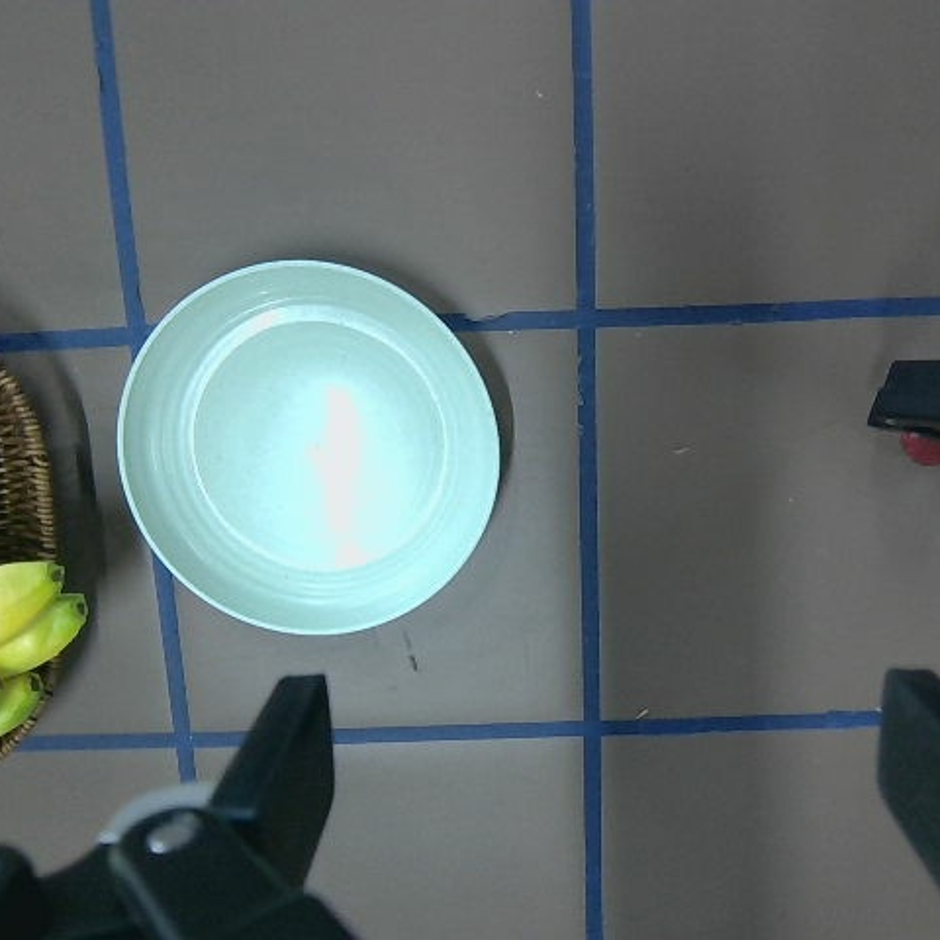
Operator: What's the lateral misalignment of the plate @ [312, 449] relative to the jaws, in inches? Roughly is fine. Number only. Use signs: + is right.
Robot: -6
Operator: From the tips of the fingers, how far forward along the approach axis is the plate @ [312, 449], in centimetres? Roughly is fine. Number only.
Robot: 33
